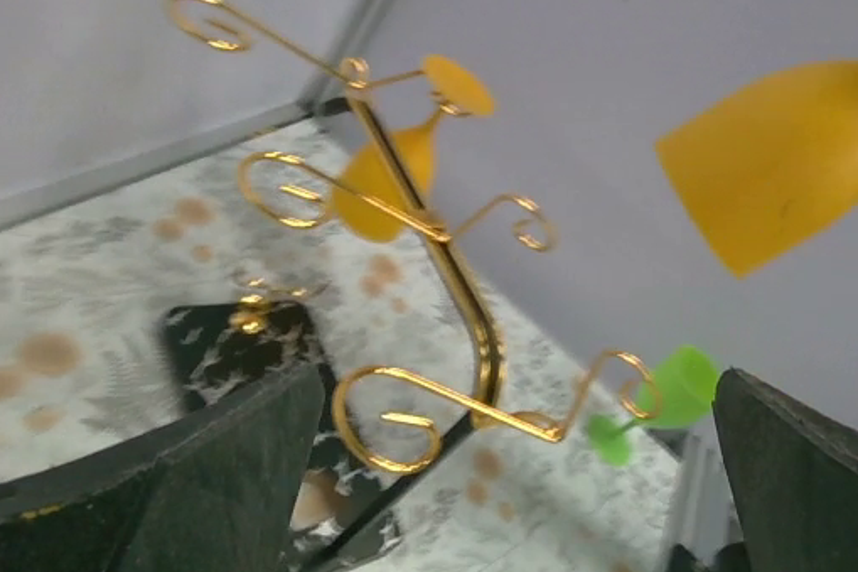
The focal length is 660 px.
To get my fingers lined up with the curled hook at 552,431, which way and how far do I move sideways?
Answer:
1.9 cm right
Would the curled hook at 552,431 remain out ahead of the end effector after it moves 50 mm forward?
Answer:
Yes
